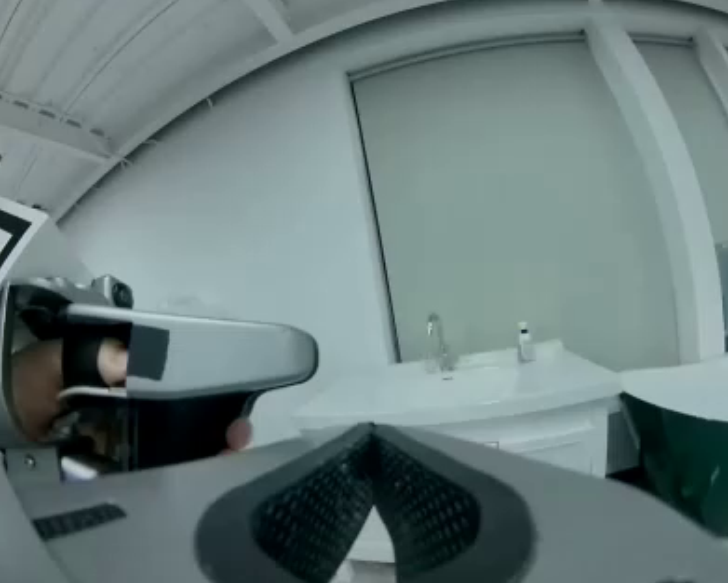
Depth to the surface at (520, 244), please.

1.20 meters

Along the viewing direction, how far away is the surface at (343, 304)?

1.33 meters

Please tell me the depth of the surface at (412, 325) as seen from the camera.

1.36 meters

